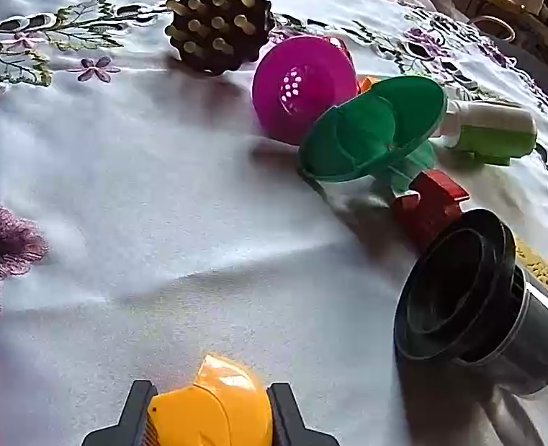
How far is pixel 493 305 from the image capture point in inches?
5.19

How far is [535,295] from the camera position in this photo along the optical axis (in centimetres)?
13.8

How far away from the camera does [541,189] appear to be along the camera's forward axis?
30.3cm

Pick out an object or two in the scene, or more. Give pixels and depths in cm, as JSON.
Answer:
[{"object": "dark studded ball", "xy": [220, 23], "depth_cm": 23.1}, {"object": "green funnel", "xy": [371, 131], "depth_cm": 19.4}, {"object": "white embroidered cloth", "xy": [112, 221], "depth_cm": 15.9}, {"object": "magenta strainer", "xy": [303, 88], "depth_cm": 22.4}]

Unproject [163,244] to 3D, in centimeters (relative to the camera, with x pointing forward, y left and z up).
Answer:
(15.9, 4.0, -0.8)

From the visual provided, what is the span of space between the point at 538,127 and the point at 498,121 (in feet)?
0.66

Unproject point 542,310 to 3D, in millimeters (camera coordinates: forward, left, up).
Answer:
(137, -98, -28)

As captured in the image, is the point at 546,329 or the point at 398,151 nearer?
the point at 546,329

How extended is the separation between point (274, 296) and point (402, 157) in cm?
8.3

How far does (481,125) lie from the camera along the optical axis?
26.1cm

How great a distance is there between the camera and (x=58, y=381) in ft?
0.37

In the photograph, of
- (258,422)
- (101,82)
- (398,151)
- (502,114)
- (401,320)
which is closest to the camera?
(258,422)

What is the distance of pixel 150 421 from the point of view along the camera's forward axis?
9.3 cm

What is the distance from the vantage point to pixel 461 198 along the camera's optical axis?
0.19 m

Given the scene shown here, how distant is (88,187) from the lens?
166 mm

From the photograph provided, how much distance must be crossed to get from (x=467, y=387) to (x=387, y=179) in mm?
103

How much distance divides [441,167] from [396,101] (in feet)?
0.33

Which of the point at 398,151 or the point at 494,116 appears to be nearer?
the point at 398,151
